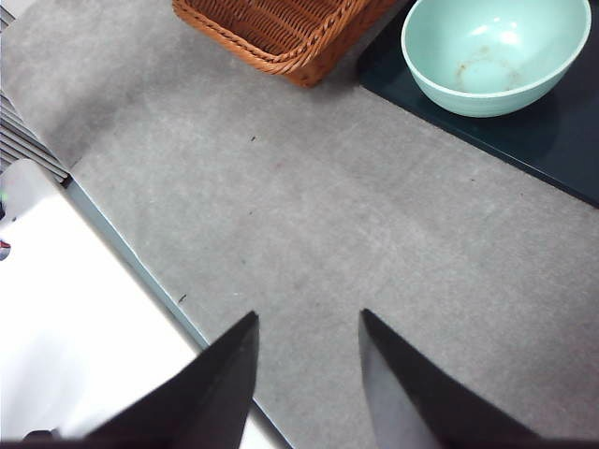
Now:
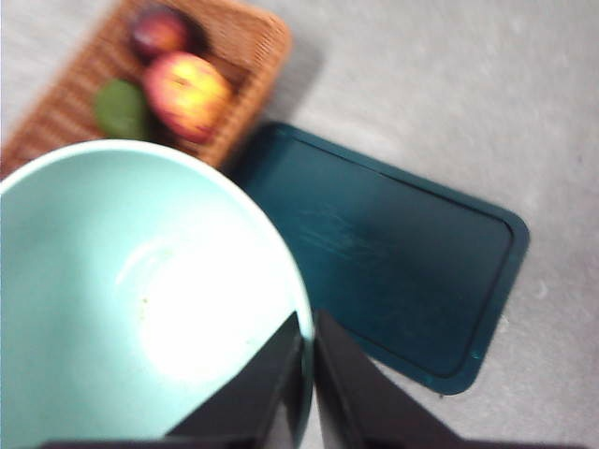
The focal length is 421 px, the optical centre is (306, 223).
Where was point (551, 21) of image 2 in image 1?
out of view
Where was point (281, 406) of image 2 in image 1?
on the gripper
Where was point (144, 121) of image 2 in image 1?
out of view
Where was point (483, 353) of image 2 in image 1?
out of view
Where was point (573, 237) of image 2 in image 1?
out of view
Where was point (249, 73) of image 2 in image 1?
out of view
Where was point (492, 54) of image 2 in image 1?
out of view
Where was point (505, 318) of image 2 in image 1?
out of view
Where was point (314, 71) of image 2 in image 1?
out of view
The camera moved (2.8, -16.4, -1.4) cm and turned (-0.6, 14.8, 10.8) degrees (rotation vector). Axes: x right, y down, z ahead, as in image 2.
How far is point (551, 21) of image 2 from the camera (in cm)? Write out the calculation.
In image 1: out of view, so can't triangulate
Depth ≈ 41.8 cm
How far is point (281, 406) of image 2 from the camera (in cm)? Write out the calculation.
In image 1: it moves with the camera, so can't triangulate
Depth ≈ 8.1 cm
